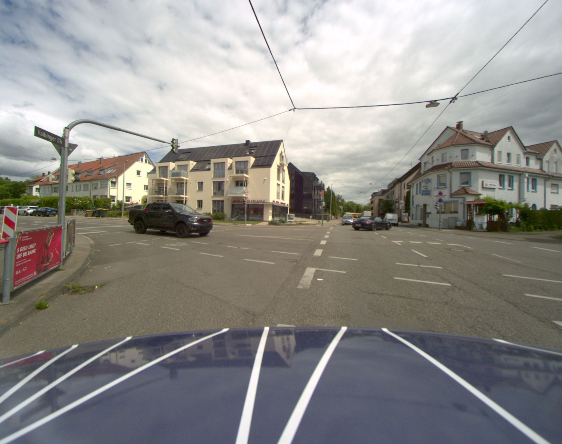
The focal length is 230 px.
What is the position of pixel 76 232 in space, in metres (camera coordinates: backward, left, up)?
(-13.13, 12.39, -0.64)

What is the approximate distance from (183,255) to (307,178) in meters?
41.4

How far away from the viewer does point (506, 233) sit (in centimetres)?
2311

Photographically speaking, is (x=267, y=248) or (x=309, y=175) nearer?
(x=267, y=248)

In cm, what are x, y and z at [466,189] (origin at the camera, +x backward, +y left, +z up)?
(-2774, -2119, 375)

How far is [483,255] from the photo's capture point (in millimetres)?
9189

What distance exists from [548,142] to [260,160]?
40029 millimetres

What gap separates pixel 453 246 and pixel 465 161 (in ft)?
76.4

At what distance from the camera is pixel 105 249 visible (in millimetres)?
8496

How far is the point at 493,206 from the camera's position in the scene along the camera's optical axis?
2414cm

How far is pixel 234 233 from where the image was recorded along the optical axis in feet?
52.1

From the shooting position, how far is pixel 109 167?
154ft

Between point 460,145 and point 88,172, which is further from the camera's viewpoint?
point 88,172

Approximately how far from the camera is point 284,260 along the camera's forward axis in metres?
7.60

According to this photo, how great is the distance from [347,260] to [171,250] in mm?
6522

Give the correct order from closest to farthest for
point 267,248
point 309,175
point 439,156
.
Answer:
point 267,248
point 439,156
point 309,175

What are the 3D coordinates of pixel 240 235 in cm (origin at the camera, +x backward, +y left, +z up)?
(-1460, 266, -84)

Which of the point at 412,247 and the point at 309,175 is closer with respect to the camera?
the point at 412,247

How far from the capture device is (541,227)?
85.2 feet

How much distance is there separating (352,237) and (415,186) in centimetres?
3114

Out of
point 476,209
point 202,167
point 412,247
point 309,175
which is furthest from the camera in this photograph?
point 309,175

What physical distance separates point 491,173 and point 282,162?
25779 millimetres

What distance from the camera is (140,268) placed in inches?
243
